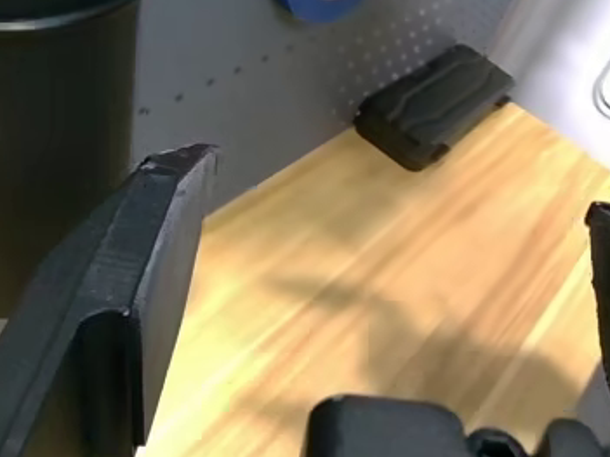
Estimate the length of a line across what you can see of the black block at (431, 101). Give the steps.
Actual size ≈ 8.7 cm
Edges: (407, 74), (463, 137)
Size in pixels = √((463 − 407)² + (137 − 74)²) = 84 px
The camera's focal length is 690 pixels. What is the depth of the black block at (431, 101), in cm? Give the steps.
Distance = focal length × actual size / size in pixels = 690 × 8.7 / 84 = 71.5 cm
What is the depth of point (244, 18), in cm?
38.6
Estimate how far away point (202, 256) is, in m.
0.507
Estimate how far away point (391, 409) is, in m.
0.067
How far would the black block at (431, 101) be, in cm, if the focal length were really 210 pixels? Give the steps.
Distance = focal length × actual size / size in pixels = 210 × 8.7 / 84 = 21.7 cm
